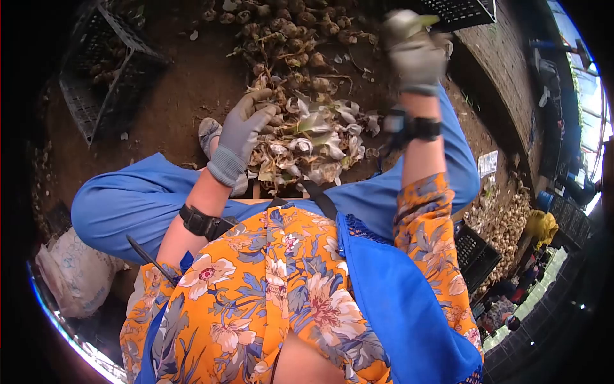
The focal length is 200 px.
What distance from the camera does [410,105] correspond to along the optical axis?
0.27m

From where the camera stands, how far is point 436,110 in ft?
0.87

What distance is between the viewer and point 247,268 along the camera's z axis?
0.554ft

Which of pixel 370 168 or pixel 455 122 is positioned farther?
pixel 370 168

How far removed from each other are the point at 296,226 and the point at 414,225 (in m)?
0.17

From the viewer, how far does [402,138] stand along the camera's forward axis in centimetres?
28.2

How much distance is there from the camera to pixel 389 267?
0.18m

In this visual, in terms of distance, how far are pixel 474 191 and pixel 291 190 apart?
20.69 inches

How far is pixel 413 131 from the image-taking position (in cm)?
27.7

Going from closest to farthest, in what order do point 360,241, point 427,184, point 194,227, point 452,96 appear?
1. point 360,241
2. point 194,227
3. point 427,184
4. point 452,96

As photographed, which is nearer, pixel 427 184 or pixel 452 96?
pixel 427 184

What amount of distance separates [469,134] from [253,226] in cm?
100.5

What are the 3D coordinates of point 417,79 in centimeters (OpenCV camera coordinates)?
(16.2, -17.4, 25.7)

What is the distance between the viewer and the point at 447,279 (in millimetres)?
170

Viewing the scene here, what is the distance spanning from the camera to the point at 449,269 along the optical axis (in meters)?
0.18

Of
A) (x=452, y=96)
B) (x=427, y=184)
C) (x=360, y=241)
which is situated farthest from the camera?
(x=452, y=96)

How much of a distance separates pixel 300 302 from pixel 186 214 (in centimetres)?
21.4

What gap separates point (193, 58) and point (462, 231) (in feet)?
4.88

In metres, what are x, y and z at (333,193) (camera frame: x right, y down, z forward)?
(0.033, 0.016, 0.422)

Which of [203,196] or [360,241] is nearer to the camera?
[360,241]

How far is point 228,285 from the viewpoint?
5.96 inches

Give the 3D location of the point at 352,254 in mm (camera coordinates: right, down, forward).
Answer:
(34, 69, 189)

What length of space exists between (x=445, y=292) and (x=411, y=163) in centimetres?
20.2
